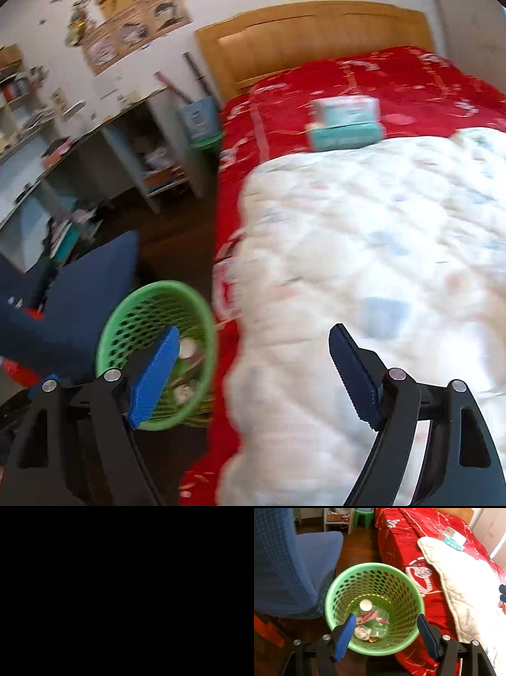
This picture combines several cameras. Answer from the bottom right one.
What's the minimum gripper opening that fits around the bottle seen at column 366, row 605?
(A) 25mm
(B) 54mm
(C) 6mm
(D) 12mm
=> (B) 54mm
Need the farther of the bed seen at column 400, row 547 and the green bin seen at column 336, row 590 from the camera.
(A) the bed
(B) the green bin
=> (A) the bed
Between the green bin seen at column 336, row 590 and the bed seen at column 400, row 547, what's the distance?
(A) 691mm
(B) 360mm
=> (B) 360mm
